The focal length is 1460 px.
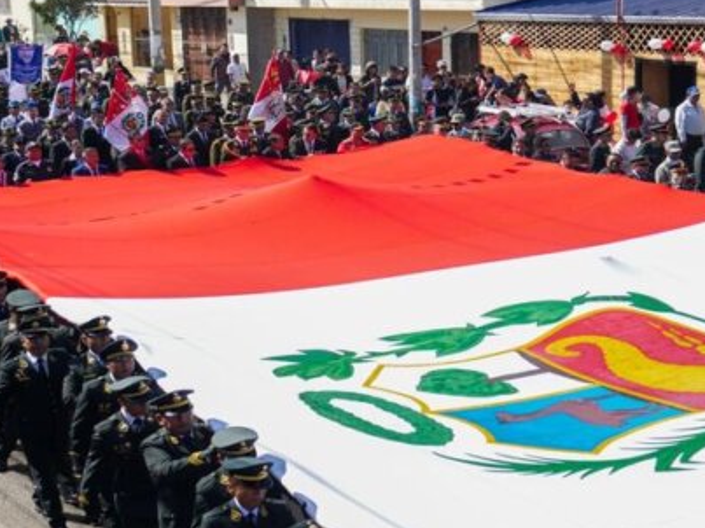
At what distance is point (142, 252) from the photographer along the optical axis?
9994mm

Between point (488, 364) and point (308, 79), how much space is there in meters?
16.0

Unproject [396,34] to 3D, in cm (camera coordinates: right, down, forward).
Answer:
(85, -448, 2833)

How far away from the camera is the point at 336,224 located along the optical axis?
34.6ft

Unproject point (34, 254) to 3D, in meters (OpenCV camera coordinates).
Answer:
(-2.12, -0.06, 9.84)

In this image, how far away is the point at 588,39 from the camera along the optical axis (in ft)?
71.0

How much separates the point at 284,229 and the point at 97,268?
5.14ft

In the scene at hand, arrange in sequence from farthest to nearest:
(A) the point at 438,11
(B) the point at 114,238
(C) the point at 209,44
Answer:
(C) the point at 209,44 > (A) the point at 438,11 > (B) the point at 114,238

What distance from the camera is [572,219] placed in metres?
11.0

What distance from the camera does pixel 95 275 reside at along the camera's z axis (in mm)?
9332

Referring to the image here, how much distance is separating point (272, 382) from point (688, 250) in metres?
3.58

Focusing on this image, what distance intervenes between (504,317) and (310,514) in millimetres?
2902

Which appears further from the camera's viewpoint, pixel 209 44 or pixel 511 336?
pixel 209 44

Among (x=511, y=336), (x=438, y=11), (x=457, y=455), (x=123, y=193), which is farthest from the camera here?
(x=438, y=11)

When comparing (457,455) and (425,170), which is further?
(425,170)

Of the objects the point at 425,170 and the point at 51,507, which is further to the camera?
the point at 425,170

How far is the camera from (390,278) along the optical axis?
9.54 m

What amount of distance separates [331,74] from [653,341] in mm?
15755

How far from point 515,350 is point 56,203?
17.3ft

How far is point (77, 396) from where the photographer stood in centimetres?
841

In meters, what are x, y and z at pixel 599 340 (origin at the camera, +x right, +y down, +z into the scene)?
(1.41, 0.43, 8.24)

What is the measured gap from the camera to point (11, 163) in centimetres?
1470

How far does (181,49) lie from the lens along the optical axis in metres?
35.1
